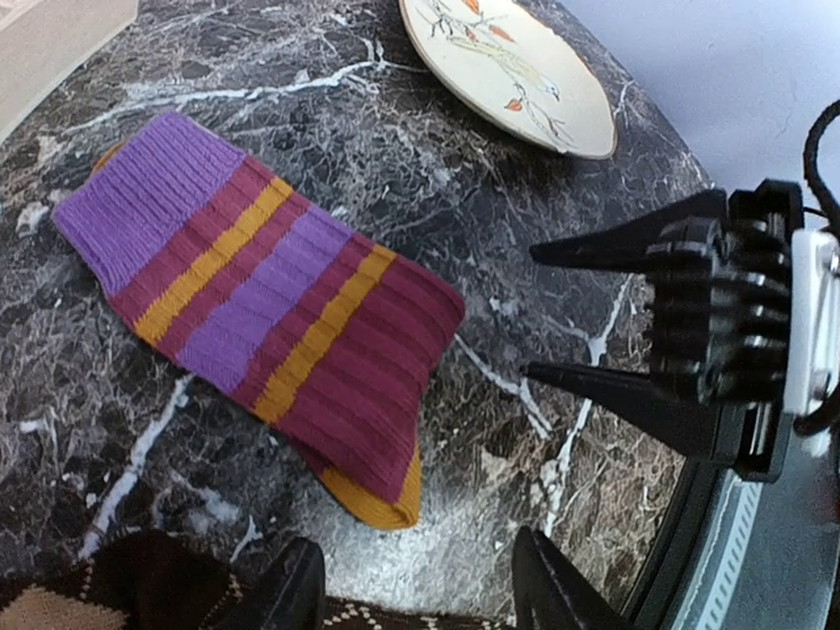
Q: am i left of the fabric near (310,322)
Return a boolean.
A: False
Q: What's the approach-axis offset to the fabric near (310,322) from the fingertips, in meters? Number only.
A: 0.082
